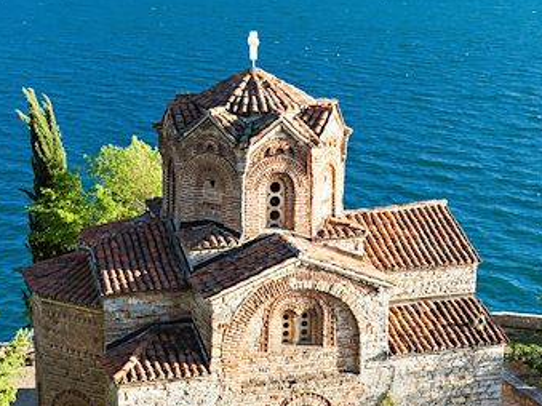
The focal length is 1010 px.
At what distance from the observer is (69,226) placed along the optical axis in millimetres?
41820

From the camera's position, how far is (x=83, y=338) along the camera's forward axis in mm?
27812

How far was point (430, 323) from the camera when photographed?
2783 cm

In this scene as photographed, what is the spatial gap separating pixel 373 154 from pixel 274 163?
4448cm

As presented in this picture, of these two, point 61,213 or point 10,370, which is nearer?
point 10,370

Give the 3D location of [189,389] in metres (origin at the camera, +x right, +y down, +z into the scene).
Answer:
(-2.06, 4.69, 25.70)

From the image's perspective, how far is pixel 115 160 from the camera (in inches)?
1801

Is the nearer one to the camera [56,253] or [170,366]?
[170,366]

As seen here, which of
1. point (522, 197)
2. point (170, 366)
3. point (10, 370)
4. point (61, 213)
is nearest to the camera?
point (10, 370)

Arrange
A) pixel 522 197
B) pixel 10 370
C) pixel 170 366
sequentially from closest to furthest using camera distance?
1. pixel 10 370
2. pixel 170 366
3. pixel 522 197

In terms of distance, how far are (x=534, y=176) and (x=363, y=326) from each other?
143 ft

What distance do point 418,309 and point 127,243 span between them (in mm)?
8275

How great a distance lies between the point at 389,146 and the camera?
7234 cm

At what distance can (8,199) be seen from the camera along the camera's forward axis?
6139cm

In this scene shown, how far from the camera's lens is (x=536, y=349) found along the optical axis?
35.9 m

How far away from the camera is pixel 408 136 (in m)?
74.8

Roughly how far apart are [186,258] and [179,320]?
5.52 ft

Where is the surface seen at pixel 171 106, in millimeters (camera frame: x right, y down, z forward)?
(-2765, -2698, 28102)

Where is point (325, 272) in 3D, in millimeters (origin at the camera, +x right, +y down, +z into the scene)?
(1359, 1737, 25486)

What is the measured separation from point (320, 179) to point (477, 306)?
19.0 ft

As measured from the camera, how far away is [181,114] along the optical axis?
27785 mm

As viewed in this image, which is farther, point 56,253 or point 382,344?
point 56,253

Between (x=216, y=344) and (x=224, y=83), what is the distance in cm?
726
